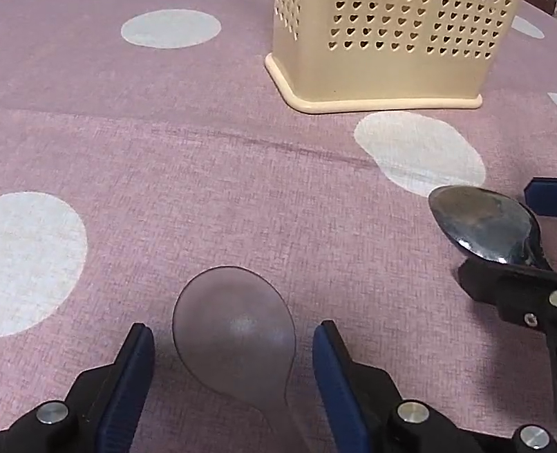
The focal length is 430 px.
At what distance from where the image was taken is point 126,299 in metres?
0.13

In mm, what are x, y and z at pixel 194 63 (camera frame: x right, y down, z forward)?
(-48, -96, 233)

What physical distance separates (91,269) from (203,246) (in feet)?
0.14

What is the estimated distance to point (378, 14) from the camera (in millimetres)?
176

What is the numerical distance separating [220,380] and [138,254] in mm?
55

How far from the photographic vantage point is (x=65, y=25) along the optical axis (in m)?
0.26

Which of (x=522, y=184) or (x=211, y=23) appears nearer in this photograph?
(x=522, y=184)

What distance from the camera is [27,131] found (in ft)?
0.60

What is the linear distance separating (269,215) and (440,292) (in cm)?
7.2

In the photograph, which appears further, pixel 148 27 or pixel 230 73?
pixel 148 27

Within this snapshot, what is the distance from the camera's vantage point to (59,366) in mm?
115

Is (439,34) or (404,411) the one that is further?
(439,34)

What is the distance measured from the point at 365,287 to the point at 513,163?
128 mm

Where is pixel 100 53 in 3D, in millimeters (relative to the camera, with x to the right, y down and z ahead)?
(-110, -109, 234)

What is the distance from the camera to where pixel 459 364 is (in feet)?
0.43

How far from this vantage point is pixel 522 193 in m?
0.19

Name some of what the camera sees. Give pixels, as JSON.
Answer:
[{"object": "clear plastic spoon", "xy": [237, 338]}]

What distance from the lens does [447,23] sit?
0.611ft
